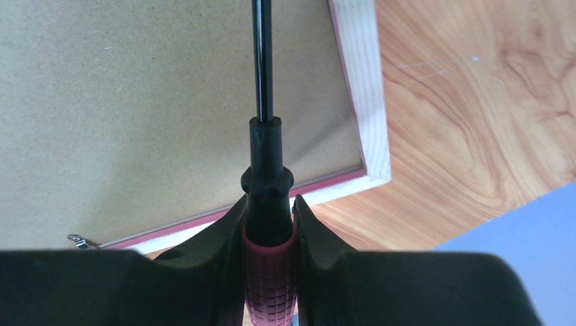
Let me check the distance from point (194, 70) to point (307, 73). In centimeters, please. approx. 5.2 cm
Depth of point (307, 73) from the viewer (centimeters)? approx. 13.9 cm
Let me know the depth of point (285, 186). In centimeters, please. approx. 9.9 cm
Say which is more distant from the camera: point (431, 221) or point (257, 308). point (431, 221)
How far does point (239, 151) sit from point (285, 186) (centimeters)? approx. 7.1 cm
